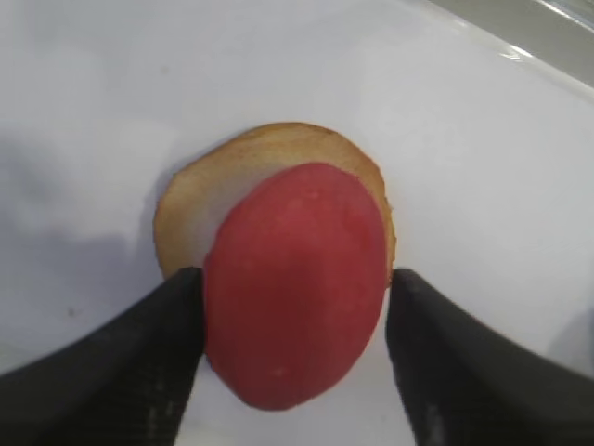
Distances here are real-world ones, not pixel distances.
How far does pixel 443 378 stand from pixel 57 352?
0.07m

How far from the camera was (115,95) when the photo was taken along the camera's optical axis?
7.27 inches

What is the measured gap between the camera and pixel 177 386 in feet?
0.33

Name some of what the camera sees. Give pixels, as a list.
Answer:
- flat red tomato slice [295,283]

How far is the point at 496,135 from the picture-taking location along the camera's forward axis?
0.20 meters

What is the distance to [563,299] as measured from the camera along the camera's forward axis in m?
0.21

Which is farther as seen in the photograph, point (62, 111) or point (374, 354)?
point (374, 354)

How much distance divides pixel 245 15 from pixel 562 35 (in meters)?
0.13

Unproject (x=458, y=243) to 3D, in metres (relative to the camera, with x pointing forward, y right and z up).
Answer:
(0.204, 0.071, -0.016)

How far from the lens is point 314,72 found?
191mm

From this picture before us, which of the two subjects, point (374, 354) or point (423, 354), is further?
point (374, 354)

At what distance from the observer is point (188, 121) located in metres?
0.19

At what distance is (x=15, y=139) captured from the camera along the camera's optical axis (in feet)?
0.60

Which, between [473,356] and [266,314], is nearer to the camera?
[473,356]

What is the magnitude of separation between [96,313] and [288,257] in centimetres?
11.2

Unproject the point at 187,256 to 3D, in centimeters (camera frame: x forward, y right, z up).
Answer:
(17.5, -4.3, -1.8)

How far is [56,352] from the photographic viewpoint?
7.6cm

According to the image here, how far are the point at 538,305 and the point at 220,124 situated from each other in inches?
6.49
